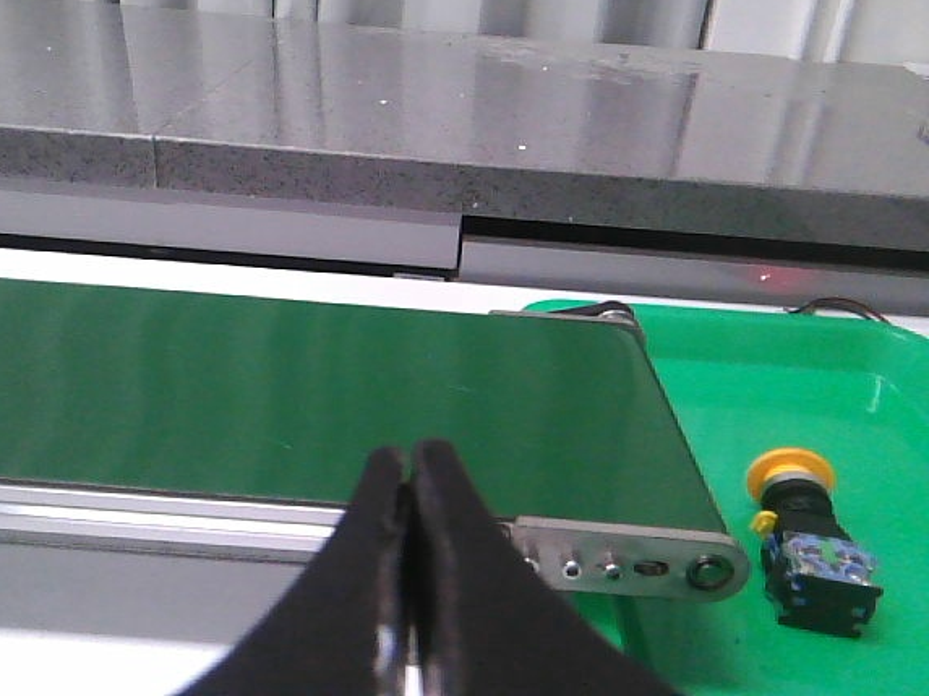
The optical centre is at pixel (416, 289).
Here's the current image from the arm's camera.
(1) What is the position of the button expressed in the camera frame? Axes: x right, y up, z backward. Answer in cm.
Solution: (16.1, -10.0, -33.1)
